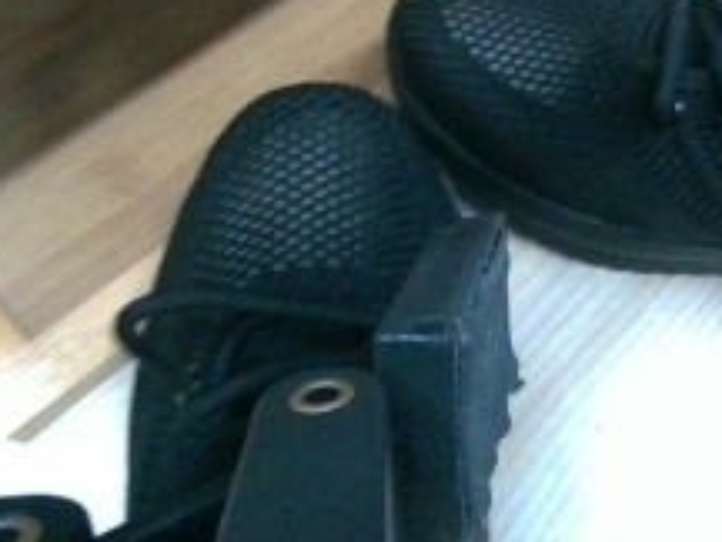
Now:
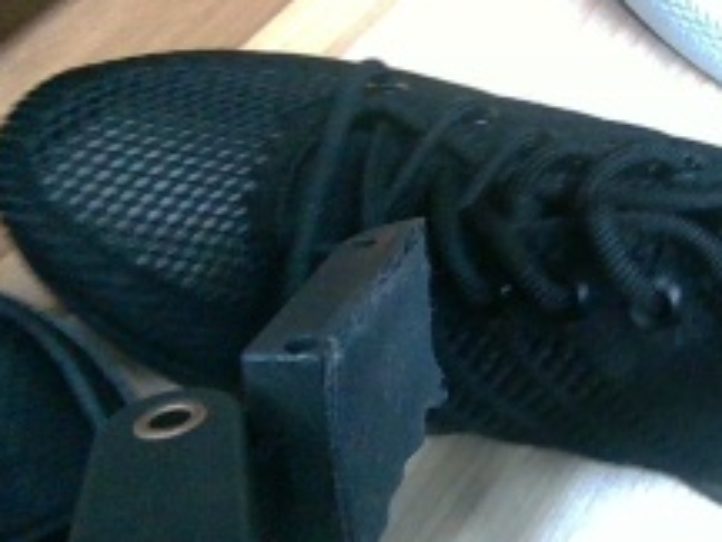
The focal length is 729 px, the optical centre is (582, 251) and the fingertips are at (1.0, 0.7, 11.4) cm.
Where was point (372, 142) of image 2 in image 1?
[699, 12]
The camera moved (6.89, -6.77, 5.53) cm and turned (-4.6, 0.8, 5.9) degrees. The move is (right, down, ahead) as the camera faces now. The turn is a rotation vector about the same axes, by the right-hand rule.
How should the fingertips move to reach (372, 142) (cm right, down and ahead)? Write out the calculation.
Same point in image 1: (699, 12)
Lens distortion: small
Without the rotation = (699, 12) rotated by (4.6, -0.8, -5.9) degrees = (663, -65)
Disparity in x = 663 - 372 = 291 px
Pixels from centre = 663 - 582 = 81 px
Depth = (focal length · move right - pixels from centre · move ahead) / disparity = (729 · 6.89 - 81 · 5.53) / 291 = (5022.81 - 447.93) / 291 = 4574.88 / 291 = 15.7 cm
Right of the camera = (x - centre x) · depth / focal length = (372 - 582) · 15.7 / 729 = -4.5 cm
Down from the camera = (y - centre y) · depth / focal length = (142 - 251) · 15.7 / 729 = -2.3 cm
Offset = (right, down, depth) - fingertips = (-4.5, -2.3, 15.7) - (1.0, 0.7, 11.4) = (-5.5, -3.0, 4.3) cm
Between the fingers? no
